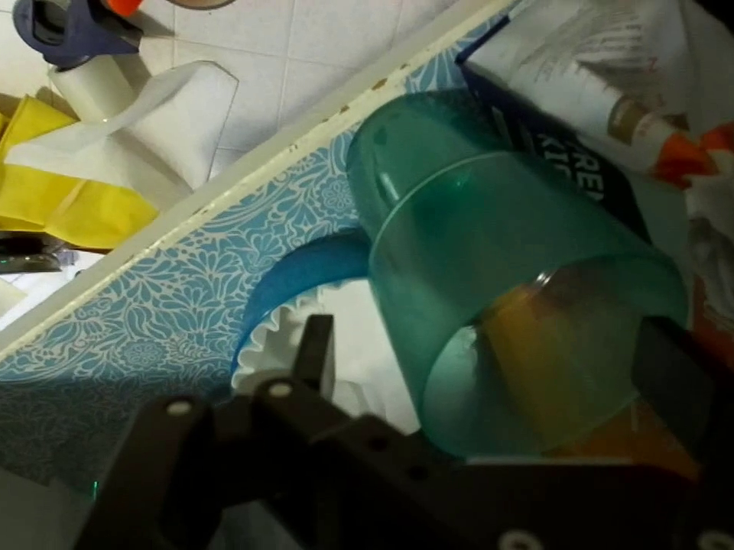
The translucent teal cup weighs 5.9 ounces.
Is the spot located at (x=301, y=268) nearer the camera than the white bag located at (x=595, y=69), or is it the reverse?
The white bag is nearer the lens.

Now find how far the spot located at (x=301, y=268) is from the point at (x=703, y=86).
Just about 17.1 cm.

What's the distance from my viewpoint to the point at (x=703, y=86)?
Approximately 17.8 cm.

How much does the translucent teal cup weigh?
The teal cup weighs 5.9 ounces.

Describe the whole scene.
A dark gripper reaches toward a translucent teal cup lying on its side in a drawer or shelf with a blue and white floral lining. A blue-rimmed item with a scalloped white inside and some printed packaging are close to the cup. Beyond a worn, pale edge is a white tiled surface with yellow and white items and a dark blue object on it.

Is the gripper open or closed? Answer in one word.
Open

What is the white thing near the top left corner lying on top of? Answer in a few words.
Something bright yellow

